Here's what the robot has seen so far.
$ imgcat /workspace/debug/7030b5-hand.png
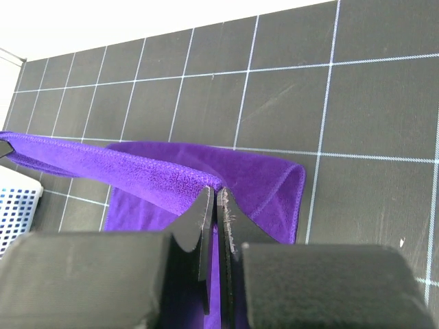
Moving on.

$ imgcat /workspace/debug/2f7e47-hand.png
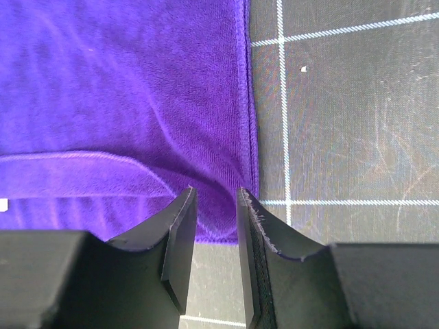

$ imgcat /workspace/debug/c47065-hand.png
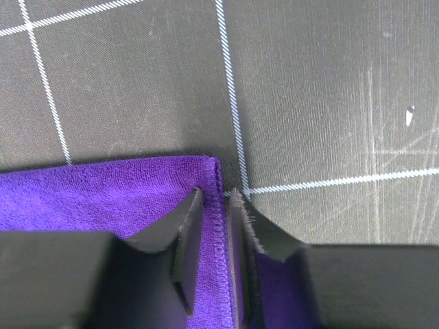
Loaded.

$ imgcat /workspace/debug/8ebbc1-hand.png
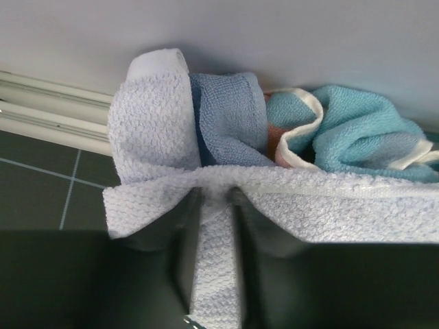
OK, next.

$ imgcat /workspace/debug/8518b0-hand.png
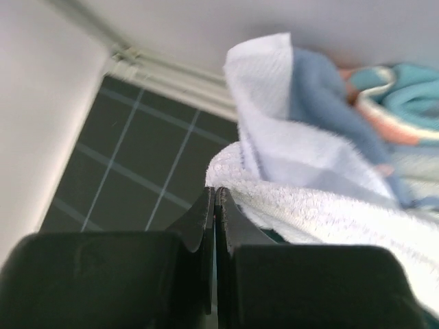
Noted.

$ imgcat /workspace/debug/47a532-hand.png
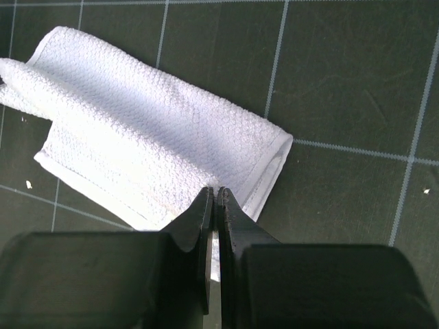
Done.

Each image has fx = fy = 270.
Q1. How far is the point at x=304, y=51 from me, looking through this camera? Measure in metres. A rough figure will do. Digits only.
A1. 0.20

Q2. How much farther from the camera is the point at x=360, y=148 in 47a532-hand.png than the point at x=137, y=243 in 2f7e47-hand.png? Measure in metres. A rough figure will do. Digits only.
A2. 0.12

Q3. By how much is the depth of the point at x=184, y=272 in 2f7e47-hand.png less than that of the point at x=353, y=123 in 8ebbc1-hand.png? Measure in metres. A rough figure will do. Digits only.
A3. 0.03

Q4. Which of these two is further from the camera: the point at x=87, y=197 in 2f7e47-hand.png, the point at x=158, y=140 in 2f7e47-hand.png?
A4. point at x=87, y=197 in 2f7e47-hand.png

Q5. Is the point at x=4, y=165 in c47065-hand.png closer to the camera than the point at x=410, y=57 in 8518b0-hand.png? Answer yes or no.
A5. Yes

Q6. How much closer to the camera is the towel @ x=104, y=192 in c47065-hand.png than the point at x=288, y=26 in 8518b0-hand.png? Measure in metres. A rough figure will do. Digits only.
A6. 0.07

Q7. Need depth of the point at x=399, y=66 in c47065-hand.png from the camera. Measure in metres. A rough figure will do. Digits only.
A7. 0.12

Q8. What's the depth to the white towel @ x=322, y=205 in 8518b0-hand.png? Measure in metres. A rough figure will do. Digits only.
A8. 0.16

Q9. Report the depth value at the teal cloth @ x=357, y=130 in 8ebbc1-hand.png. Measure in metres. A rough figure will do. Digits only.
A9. 0.13

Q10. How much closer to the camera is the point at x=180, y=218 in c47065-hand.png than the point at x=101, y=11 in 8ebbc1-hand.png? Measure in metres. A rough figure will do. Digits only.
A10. 0.02

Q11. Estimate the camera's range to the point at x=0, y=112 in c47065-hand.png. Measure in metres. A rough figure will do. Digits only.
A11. 0.16

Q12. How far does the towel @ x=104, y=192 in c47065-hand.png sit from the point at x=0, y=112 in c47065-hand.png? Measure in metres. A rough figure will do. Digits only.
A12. 0.08

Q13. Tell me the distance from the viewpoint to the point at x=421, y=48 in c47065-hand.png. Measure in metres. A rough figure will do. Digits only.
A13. 0.12

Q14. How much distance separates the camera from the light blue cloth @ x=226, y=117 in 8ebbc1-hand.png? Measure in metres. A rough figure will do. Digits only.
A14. 0.15

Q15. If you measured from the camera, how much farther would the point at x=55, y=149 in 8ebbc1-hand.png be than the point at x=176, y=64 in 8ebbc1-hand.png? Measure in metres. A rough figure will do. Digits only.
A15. 0.14

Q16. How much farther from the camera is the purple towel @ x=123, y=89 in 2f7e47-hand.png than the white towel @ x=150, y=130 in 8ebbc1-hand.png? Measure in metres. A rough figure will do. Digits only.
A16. 0.05

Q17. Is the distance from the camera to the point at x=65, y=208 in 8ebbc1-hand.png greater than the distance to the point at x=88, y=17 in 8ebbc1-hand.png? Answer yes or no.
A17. Yes

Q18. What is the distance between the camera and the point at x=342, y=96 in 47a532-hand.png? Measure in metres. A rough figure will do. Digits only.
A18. 0.20

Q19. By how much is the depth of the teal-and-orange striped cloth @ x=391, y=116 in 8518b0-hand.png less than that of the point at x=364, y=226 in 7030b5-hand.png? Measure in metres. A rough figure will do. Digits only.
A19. 0.07

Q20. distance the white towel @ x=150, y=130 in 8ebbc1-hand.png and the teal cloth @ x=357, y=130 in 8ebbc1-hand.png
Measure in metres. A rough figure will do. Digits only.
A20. 0.11

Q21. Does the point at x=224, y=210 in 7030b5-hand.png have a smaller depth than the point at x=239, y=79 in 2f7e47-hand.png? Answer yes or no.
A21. Yes

